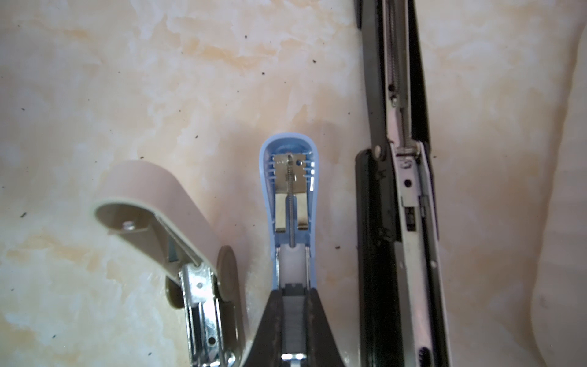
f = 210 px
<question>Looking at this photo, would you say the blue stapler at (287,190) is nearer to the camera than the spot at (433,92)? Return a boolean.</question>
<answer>True</answer>
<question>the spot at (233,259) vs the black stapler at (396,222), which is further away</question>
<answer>The spot at (233,259)</answer>
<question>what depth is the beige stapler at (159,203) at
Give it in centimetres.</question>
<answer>6.3 centimetres</answer>
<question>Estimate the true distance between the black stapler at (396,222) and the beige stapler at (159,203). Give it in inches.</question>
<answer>3.7 inches</answer>
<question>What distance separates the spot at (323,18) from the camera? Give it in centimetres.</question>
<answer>13.5 centimetres</answer>
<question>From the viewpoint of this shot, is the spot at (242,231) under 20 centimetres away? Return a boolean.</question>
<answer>True</answer>
